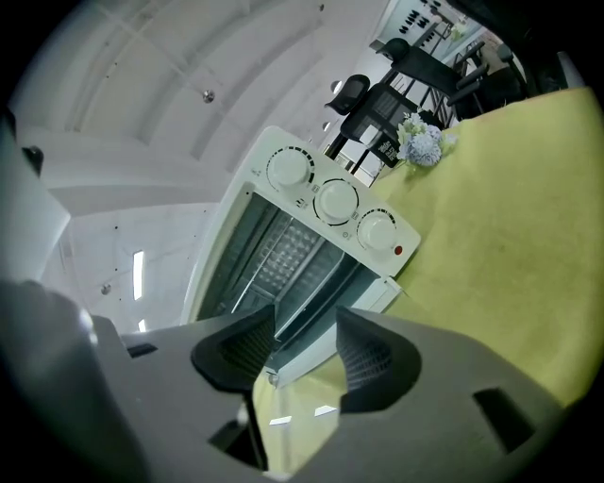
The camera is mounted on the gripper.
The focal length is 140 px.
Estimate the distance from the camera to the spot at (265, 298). Roughly 45.8 centimetres.
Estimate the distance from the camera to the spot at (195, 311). Roughly 21.1 centimetres.
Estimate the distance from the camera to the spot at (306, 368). Roughly 20.2 centimetres.
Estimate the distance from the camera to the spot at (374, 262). Roughly 17.6 centimetres.
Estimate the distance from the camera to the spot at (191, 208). Roughly 311.6 centimetres.
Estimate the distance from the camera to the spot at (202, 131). Roughly 214.1 centimetres.
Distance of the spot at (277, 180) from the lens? Roughly 15.0 centimetres.
